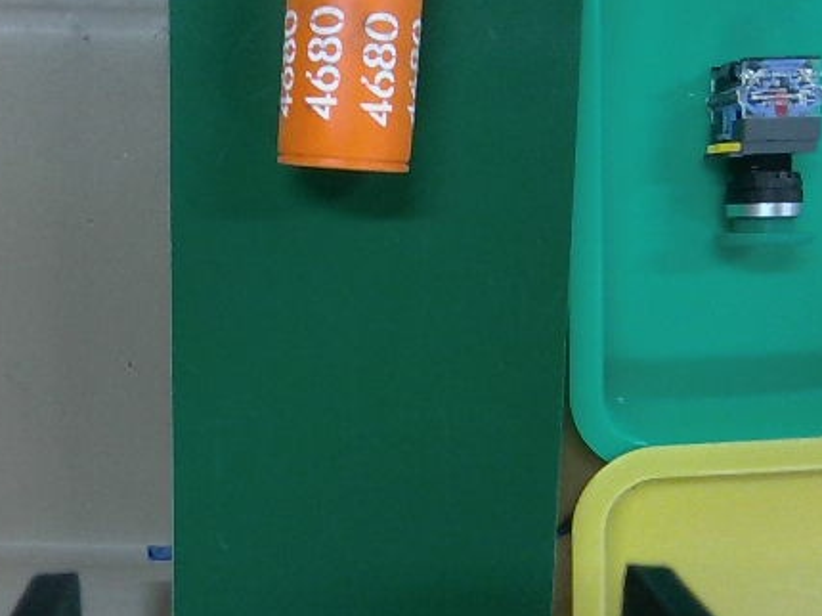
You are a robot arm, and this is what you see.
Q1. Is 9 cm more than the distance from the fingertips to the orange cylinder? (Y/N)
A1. N

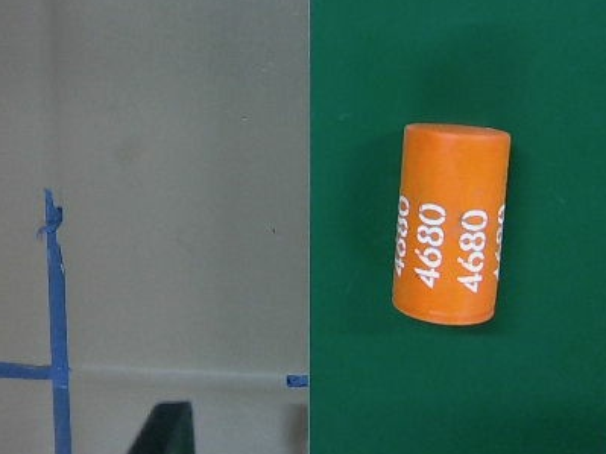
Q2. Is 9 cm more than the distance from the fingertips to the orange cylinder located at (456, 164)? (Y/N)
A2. N

